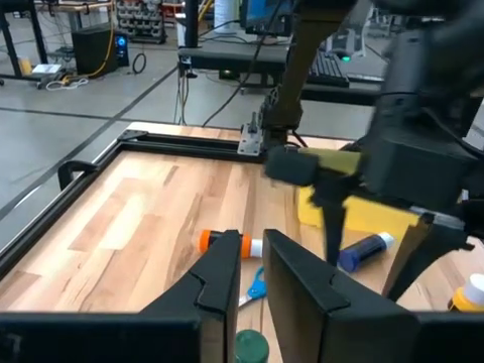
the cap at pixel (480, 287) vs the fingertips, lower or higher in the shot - Lower.
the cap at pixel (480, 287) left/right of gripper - Right.
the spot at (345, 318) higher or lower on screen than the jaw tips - Lower.
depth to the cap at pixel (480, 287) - 34 cm.
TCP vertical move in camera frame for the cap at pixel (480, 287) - Down.
